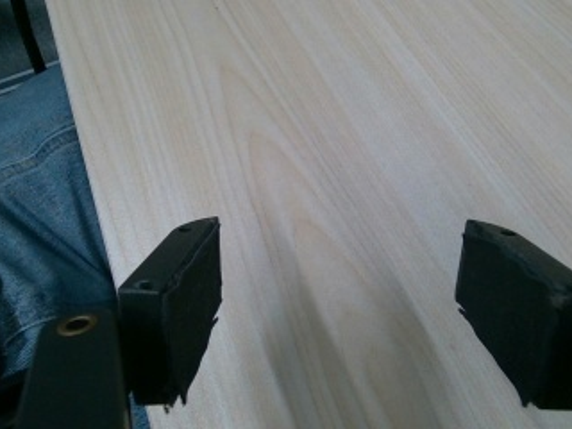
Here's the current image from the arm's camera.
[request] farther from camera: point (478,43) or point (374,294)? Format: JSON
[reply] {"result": "point (478,43)"}
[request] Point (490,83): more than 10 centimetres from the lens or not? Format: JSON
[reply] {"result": true}
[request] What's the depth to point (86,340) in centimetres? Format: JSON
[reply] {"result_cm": 6.2}
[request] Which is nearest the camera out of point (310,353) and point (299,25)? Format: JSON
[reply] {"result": "point (310,353)"}
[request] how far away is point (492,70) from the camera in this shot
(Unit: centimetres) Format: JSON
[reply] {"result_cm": 15.9}
